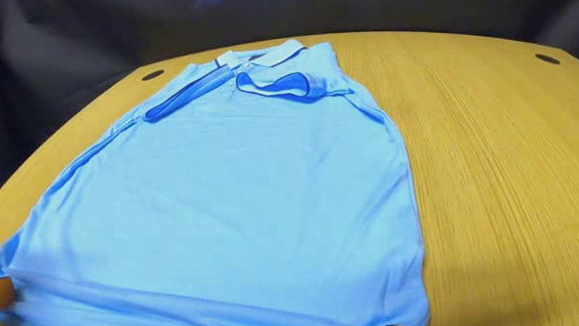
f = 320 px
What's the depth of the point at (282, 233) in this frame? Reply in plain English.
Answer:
The camera is 19.1 centimeters from the point at (282, 233).
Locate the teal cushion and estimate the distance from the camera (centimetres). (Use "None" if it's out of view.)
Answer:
None
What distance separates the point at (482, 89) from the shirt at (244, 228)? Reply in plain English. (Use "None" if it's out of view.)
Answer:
Straight line: 33.9 centimeters.
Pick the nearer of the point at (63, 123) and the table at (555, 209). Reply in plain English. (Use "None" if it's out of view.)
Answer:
Looks like the table at (555, 209).
